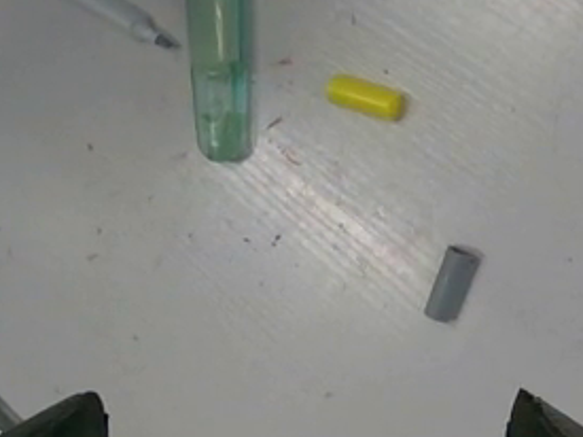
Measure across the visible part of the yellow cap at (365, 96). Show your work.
Actual size ≈ 3.5 cm
Edges: (327, 84), (403, 109)
Size in pixels = √((403 − 327)² + (109 − 84)²) = 80 px
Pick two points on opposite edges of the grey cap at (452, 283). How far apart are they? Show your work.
Actual size ≈ 3.2 cm
Edges: (439, 320), (465, 248)
Size in pixels = √((465 − 439)² + (320 − 248)²) = 77 px
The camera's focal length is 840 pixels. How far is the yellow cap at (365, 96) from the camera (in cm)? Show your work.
Distance = focal length × actual size / size in pixels = 840 × 3.5 / 80 = 36.8 cm
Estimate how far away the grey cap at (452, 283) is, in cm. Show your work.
Distance = focal length × actual size / size in pixels = 840 × 3.2 / 77 = 34.9 cm
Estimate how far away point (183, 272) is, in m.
0.408
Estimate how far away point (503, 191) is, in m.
0.335
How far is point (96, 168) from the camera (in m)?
0.420
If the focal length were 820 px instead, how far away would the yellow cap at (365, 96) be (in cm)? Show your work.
Distance = focal length × actual size / size in pixels = 820 × 3.5 / 80 = 35.9 cm
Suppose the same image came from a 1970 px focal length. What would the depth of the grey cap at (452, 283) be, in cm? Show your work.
Distance = focal length × actual size / size in pixels = 1970 × 3.2 / 77 = 81.9 cm
